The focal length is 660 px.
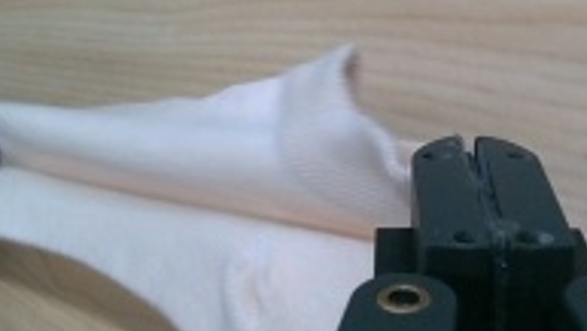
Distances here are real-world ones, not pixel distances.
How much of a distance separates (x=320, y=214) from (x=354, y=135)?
0.024m

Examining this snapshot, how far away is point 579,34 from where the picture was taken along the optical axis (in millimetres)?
179

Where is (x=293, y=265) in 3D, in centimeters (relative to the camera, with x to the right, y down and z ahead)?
(0.1, 2.6, 17.7)

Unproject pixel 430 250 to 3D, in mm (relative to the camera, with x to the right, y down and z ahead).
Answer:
(17, 10, 79)

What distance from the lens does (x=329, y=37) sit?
236 mm

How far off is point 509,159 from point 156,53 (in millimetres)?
209

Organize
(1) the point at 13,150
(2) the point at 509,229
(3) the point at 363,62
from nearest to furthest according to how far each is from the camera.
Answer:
(2) the point at 509,229
(3) the point at 363,62
(1) the point at 13,150

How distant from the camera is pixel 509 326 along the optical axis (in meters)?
0.077

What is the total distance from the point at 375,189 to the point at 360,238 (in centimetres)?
1.5

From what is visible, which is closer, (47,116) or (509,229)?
(509,229)

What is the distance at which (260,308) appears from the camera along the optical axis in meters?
0.174

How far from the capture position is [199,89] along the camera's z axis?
25.8cm

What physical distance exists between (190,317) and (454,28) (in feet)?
0.384

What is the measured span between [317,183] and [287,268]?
0.024 meters

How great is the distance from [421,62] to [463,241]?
132mm

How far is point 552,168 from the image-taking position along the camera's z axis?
6.32 inches

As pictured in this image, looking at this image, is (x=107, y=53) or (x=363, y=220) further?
(x=107, y=53)

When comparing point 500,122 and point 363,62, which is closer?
point 500,122

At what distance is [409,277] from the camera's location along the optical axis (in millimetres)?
75

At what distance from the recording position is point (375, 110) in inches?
8.03

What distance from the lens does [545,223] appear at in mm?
81

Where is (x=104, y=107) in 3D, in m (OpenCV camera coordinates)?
(-0.074, -0.023, 0.283)

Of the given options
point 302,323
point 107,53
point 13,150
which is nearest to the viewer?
point 302,323
